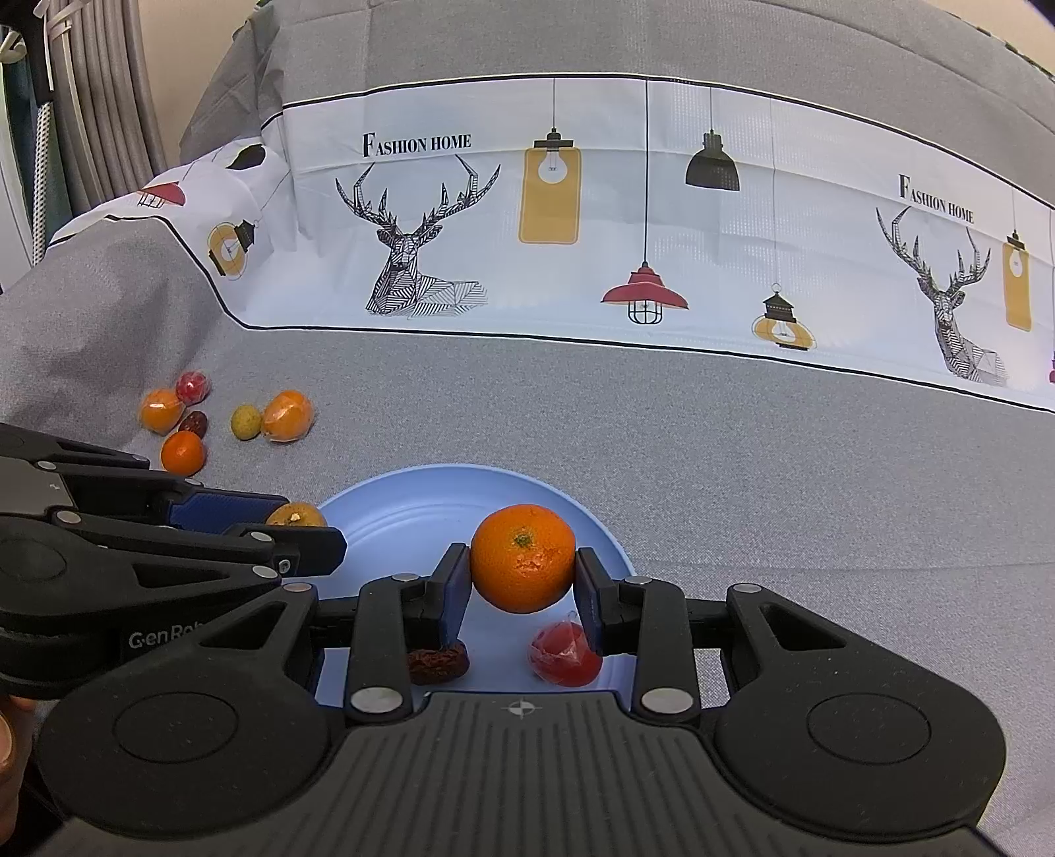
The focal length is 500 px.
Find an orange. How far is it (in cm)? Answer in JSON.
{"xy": [523, 558], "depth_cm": 13.7}
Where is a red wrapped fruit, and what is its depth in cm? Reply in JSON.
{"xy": [566, 654], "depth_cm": 20.5}
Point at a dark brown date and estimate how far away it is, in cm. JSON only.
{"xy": [438, 664], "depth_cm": 20.8}
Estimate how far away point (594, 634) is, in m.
0.100
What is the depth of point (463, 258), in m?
0.488
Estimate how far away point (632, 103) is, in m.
0.420
